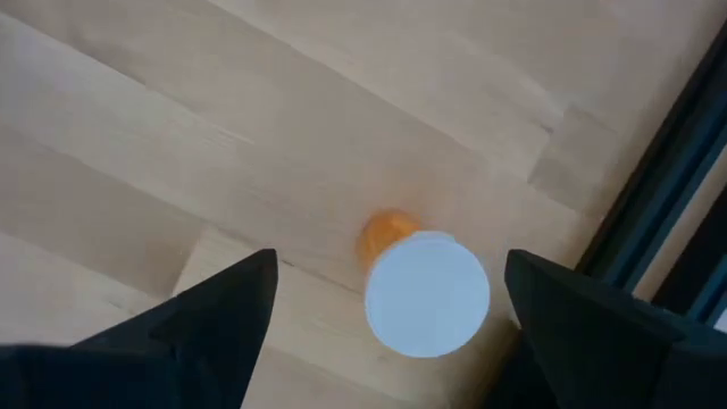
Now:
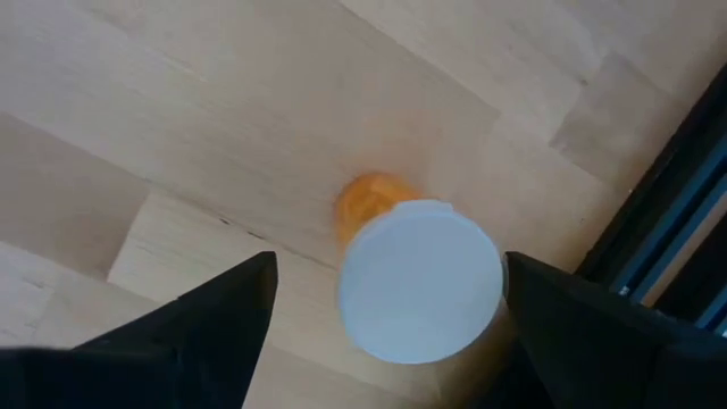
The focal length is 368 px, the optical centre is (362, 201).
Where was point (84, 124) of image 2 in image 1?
[160, 178]
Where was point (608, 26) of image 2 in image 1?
[566, 87]
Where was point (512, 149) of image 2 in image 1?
[496, 187]
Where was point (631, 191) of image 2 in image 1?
[603, 218]
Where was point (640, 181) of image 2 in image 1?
[610, 210]
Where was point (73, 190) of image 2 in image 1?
[148, 229]
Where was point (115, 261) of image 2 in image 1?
[176, 286]
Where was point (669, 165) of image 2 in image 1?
[632, 195]
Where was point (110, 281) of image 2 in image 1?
hidden
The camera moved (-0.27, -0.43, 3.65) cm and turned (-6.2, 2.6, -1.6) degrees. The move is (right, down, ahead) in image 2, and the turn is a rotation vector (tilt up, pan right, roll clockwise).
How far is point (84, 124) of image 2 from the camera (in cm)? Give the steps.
In image 1: (160, 178)
Lens distortion: small
With the camera's turn undone = (160, 178) rotated by (6.2, -2.6, 1.6) degrees = (136, 130)
Disparity in x = 136 - 84 = 52 px
Pixels from centre = 136 - 362 = -226 px
Depth = (focal length * move right - pixels from centre * move ahead) / disparity = (368 * (-0.27) - (-226) * 3.65) / 52 = (-99.36 - (-824.9)) / 52 = 725.54 / 52 = 14.0 cm
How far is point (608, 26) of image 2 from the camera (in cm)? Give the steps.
In image 1: (566, 87)
Lens distortion: small
With the camera's turn undone = (566, 87) rotated by (6.2, -2.6, 1.6) degrees = (556, 51)
Disparity in x = 556 - 608 = -52 px
Pixels from centre = 556 - 362 = 194 px
Depth = (focal length * move right - pixels from centre * move ahead) / disparity = (368 * (-0.27) - 194 * 3.65) / (-52) = (-99.36 - 708.1) / (-52) = -807.46 / (-52) = 15.5 cm
